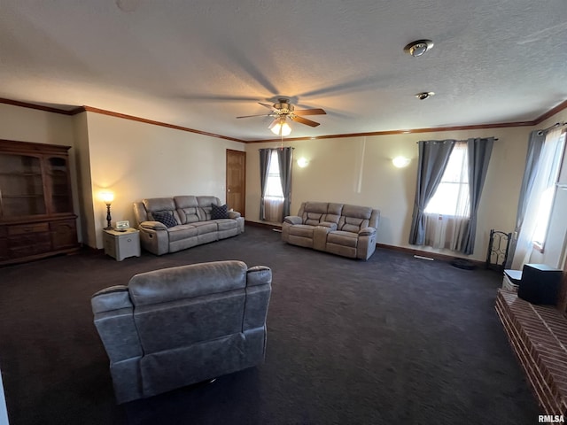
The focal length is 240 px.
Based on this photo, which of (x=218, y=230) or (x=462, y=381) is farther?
(x=218, y=230)

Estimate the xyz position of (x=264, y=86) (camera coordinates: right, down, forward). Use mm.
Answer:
(-213, -1412, 2658)

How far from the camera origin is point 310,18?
1.54 metres

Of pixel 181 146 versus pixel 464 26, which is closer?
pixel 464 26

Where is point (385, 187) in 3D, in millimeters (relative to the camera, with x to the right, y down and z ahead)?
(2236, -552, 5191)

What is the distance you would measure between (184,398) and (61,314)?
1854mm

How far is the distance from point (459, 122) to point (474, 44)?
111 inches

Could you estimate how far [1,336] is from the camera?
7.06ft

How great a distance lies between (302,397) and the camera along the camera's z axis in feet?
5.42

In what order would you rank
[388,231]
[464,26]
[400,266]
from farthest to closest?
[388,231] > [400,266] > [464,26]

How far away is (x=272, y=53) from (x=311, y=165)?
4.23m

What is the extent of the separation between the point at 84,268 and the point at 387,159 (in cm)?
583

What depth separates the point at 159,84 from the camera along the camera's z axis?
275cm

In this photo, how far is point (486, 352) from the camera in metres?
2.14

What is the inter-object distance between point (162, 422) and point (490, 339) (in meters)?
2.90

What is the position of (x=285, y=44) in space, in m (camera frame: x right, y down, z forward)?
(0.02, -1.31, 1.86)

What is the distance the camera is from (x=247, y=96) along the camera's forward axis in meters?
3.03

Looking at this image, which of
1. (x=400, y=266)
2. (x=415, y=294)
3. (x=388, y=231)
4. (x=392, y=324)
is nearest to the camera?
(x=392, y=324)

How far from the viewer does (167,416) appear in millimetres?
1492

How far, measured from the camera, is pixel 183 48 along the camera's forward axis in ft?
6.38

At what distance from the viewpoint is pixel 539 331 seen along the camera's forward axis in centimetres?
202

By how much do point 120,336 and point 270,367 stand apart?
1127mm
